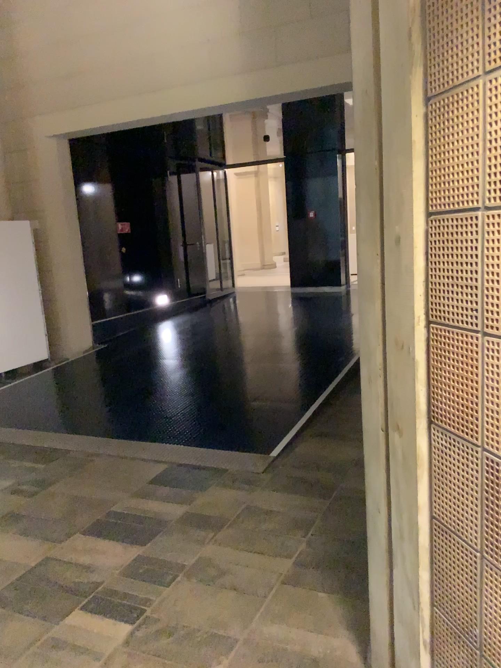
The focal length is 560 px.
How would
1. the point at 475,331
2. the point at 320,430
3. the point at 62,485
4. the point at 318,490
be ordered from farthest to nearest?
the point at 320,430, the point at 62,485, the point at 318,490, the point at 475,331

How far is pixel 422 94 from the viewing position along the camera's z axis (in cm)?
126

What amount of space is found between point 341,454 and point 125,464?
1.54m

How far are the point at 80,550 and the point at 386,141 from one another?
8.21 feet

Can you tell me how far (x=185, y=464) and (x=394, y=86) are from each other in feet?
10.1

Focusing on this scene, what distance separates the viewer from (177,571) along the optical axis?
2629mm

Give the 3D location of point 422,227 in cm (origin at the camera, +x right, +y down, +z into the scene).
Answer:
(40, -25, 131)

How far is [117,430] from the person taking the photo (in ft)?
16.3

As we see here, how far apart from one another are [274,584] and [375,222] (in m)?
1.75

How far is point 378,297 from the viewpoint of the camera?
5.06ft

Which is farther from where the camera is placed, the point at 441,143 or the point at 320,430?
the point at 320,430

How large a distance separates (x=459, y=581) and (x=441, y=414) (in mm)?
400

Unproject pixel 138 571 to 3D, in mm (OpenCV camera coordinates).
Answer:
(-539, 1140, 2650)

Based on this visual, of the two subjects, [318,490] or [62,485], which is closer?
[318,490]

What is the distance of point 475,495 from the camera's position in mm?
1229

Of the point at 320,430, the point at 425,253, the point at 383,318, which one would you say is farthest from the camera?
the point at 320,430

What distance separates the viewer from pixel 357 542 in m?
2.77

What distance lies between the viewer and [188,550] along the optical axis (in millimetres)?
2797

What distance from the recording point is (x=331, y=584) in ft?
8.08

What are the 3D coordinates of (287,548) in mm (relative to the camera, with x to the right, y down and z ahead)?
(177, 1076, 2773)

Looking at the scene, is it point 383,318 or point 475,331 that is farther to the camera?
point 383,318

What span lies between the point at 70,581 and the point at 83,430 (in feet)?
7.87

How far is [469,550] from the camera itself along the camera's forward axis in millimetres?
1271
